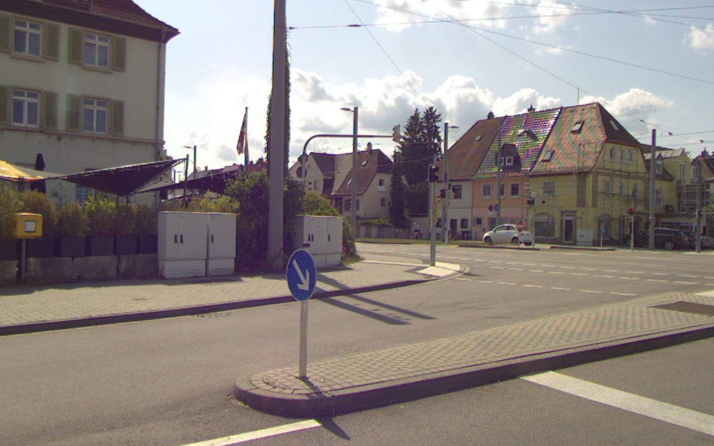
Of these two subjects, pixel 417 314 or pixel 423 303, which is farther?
pixel 423 303

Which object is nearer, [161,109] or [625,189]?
[161,109]

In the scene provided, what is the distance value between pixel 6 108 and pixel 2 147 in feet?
5.51

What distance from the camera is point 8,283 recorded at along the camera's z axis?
10.7 metres

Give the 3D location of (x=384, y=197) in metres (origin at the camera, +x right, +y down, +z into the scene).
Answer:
(2.99, -2.80, 69.92)

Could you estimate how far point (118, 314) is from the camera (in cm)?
872

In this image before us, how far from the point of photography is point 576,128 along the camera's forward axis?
5828 centimetres

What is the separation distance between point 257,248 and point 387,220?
53.3 meters

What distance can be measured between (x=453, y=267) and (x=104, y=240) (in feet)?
32.4

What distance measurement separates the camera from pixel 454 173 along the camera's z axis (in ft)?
212

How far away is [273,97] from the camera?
1554 centimetres

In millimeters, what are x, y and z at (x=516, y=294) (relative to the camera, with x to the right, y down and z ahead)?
(2956, 1294, 11799)

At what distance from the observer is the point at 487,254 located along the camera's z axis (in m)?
23.8

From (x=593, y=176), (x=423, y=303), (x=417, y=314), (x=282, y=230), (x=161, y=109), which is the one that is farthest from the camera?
(x=593, y=176)

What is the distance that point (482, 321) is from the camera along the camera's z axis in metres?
8.59

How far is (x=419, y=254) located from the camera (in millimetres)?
22977

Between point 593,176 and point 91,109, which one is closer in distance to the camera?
point 91,109

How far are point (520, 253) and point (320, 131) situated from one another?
10898 mm

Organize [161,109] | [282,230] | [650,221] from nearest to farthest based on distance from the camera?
[282,230] < [161,109] < [650,221]

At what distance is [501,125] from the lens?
215 feet

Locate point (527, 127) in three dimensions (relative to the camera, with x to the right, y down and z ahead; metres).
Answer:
(16.73, -9.21, 62.62)

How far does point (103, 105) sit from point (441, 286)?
2075cm

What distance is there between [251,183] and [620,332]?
416 inches
